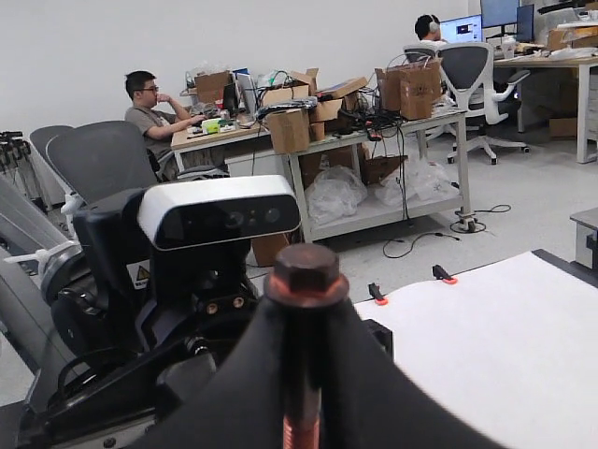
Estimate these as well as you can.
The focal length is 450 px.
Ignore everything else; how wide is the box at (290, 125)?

About 0.18 metres

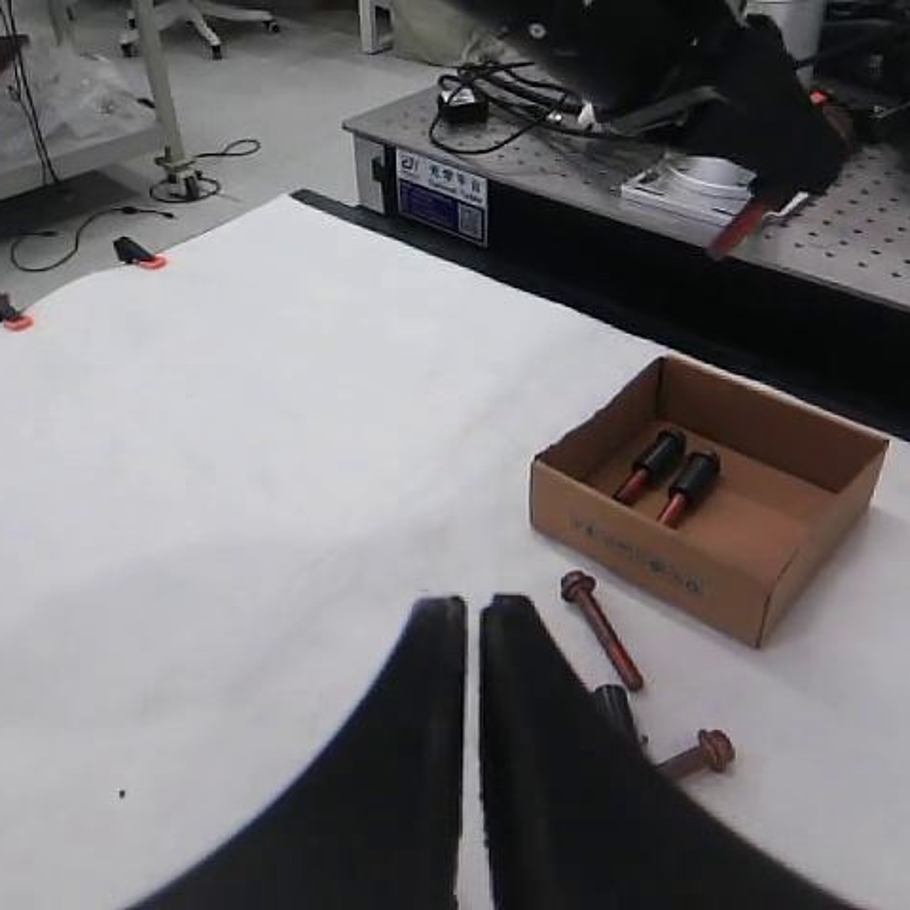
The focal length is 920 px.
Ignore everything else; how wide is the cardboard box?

About 0.15 metres

